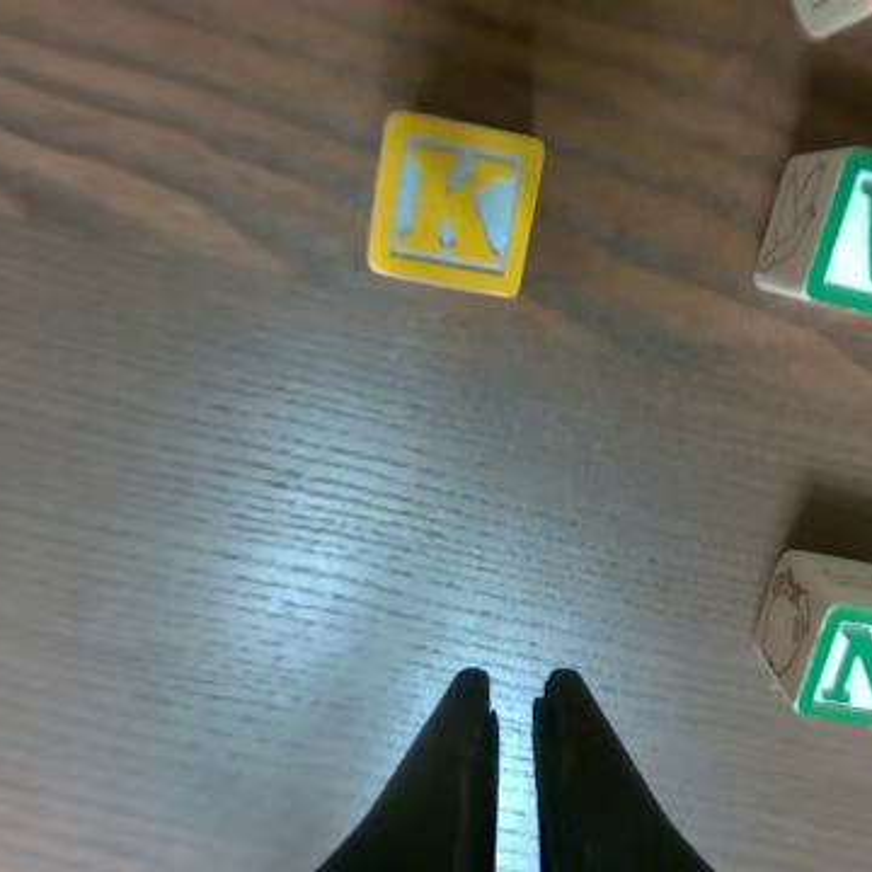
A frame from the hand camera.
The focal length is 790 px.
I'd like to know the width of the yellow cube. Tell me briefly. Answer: Around 3.0 cm, I'd say.
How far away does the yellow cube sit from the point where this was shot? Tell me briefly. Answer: Somewhere near 14.9 cm.
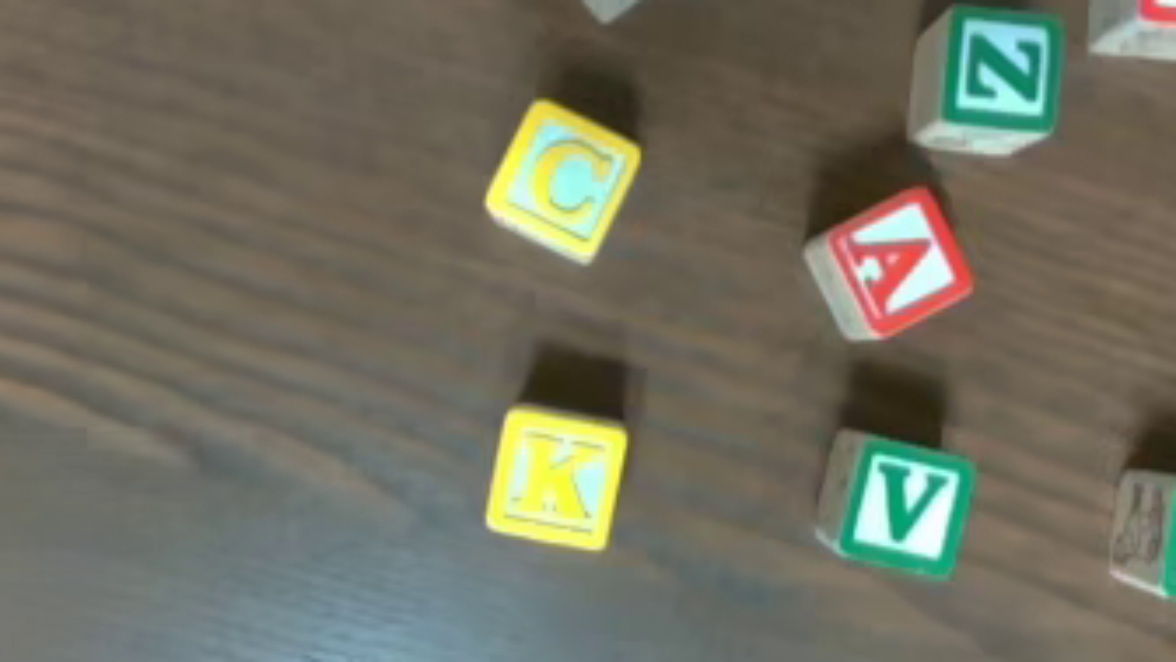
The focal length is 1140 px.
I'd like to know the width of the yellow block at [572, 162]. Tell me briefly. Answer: Around 2.9 cm, I'd say.
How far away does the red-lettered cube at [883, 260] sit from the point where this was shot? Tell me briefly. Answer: Somewhere near 28.1 cm.
